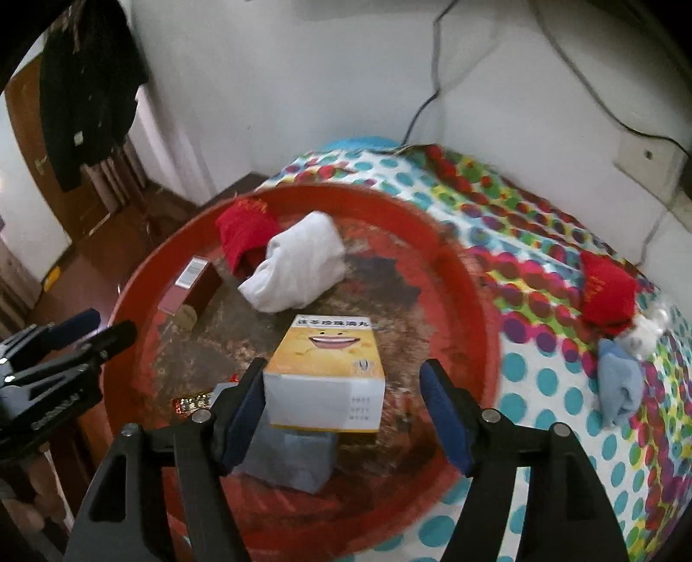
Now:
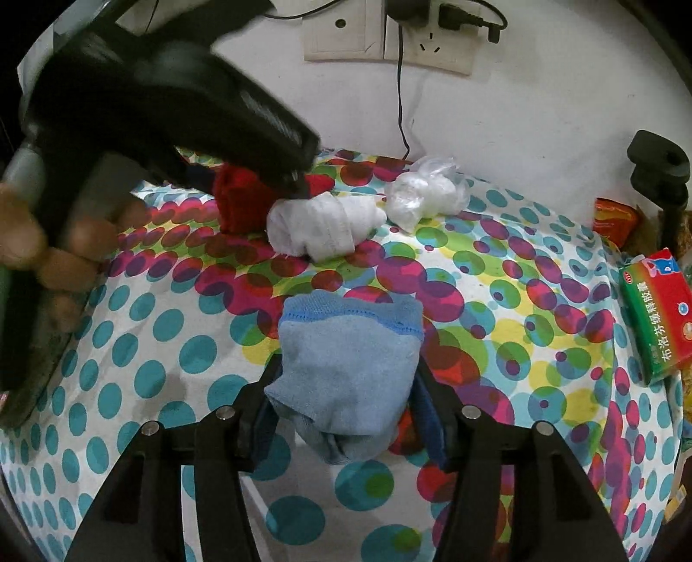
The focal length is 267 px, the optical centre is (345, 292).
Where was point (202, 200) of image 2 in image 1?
[545, 267]
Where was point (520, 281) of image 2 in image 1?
[677, 382]
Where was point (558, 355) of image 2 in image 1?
out of view
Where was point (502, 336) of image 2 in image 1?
[670, 414]
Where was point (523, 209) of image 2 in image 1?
[680, 326]
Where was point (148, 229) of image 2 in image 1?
[498, 279]
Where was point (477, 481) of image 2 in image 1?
on the gripper
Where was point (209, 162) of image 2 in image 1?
[502, 202]
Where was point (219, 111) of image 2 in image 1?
moved
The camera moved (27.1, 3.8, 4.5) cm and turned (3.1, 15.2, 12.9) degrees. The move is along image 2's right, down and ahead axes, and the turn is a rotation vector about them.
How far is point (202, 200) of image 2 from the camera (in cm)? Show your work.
In image 1: (545, 267)
Lens distortion: too large to triangulate
Estimated depth ~ 22.0 cm
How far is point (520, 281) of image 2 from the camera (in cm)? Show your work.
In image 1: (677, 382)
Lens distortion: too large to triangulate
Estimated depth ~ 16.0 cm
